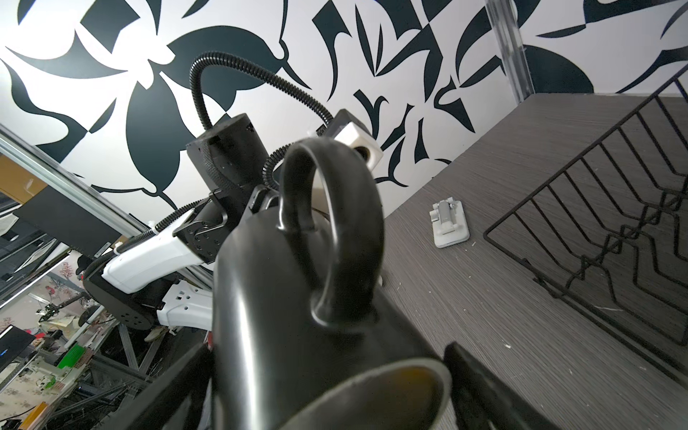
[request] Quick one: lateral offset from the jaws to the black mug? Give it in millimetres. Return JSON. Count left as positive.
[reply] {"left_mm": 7}
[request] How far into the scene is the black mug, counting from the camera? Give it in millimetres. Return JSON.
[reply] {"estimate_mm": 65}
